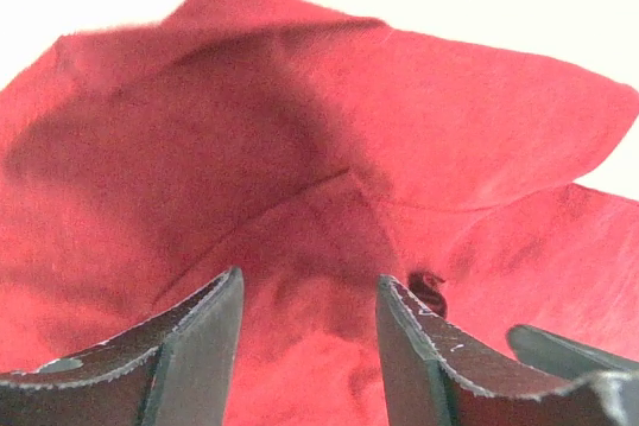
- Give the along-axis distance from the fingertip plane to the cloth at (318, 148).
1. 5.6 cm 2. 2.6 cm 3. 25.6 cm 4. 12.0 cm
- 1
